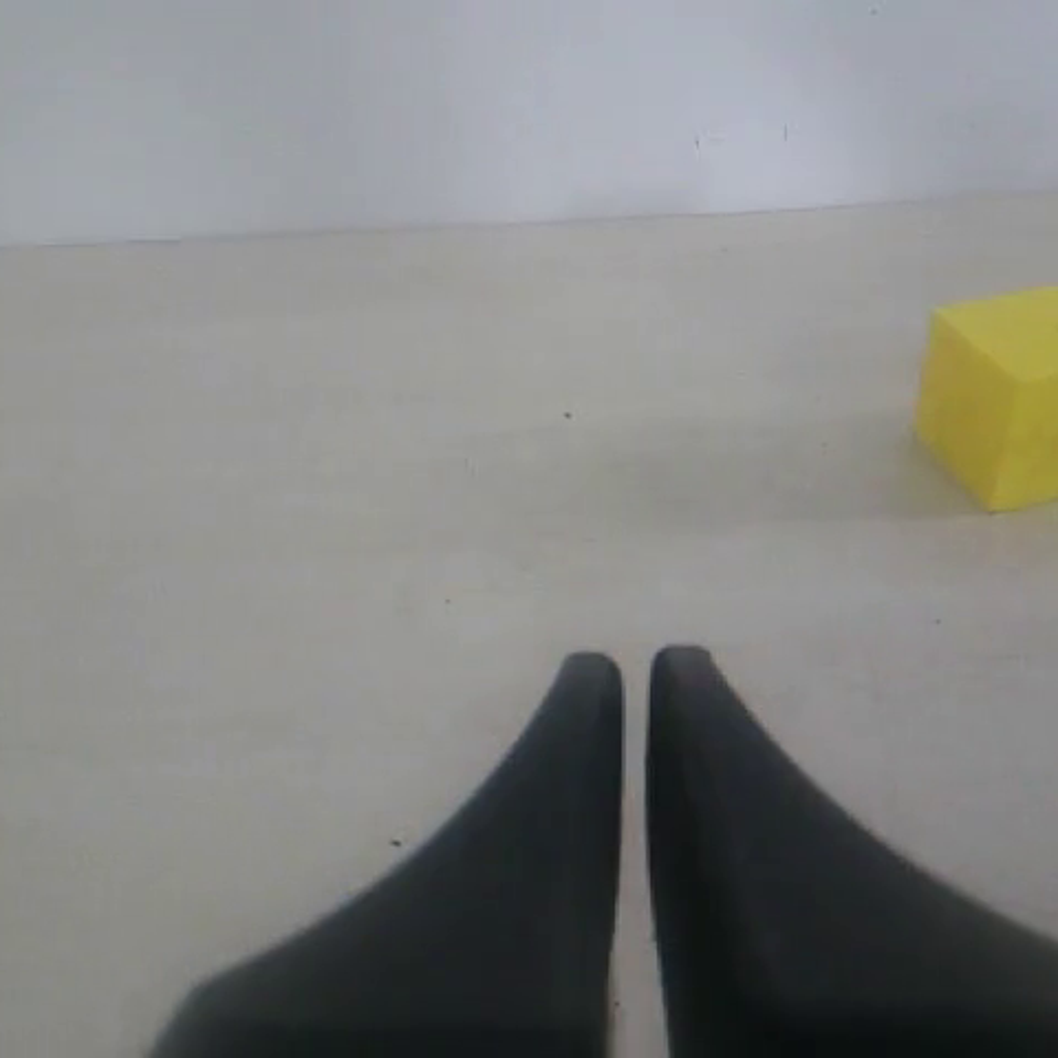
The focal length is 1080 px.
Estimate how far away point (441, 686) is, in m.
0.343
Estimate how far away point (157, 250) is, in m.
0.655
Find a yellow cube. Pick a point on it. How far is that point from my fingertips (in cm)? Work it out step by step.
Where the fingertips would meet: pixel (648, 769), depth ≈ 12.0 cm
Yellow cube: pixel (1039, 384), depth ≈ 37.4 cm
Ahead = object depth - fingertip depth = 37.4 - 12.0 = 25.4 cm
Right of the fingertips ≈ 13.8 cm
Down from the fingertips ≈ -6.5 cm
Total distance = √(ahead² + right² + down²) = √(25.4² + 13.8² + (-6.5)²) = 29.6 cm
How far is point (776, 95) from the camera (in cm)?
65.0
